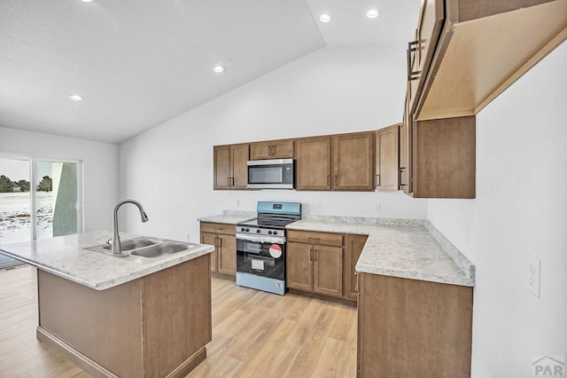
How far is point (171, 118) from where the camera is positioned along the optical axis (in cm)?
493

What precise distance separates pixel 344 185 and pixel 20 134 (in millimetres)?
5660

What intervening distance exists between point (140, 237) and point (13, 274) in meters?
3.53

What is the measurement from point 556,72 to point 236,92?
406 centimetres

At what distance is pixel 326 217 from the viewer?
3590 mm

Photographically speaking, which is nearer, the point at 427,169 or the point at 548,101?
the point at 548,101

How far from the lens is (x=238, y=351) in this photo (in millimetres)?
2168

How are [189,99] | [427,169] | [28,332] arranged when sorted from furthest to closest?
[189,99] > [28,332] > [427,169]

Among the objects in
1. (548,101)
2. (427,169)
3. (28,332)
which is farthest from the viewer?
(28,332)

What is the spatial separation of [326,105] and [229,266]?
275cm

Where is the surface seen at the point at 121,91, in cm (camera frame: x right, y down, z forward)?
(-240, -144, 370)

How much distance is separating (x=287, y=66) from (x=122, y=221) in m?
5.03

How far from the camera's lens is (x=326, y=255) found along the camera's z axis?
3031 millimetres

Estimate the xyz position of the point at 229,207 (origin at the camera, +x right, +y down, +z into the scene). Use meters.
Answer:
(-0.94, 0.32, 4.35)

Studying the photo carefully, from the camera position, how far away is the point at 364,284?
1.62 meters

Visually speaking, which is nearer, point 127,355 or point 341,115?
point 127,355

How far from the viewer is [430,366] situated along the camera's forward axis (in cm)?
145

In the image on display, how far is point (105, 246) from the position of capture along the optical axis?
81.8 inches

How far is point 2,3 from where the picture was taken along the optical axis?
2129 mm

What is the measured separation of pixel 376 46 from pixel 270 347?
3.64 metres

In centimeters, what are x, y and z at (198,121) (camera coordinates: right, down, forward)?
(-157, -126, 463)

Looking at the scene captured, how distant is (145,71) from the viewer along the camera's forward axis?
334 cm

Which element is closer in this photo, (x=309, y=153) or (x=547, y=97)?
(x=547, y=97)
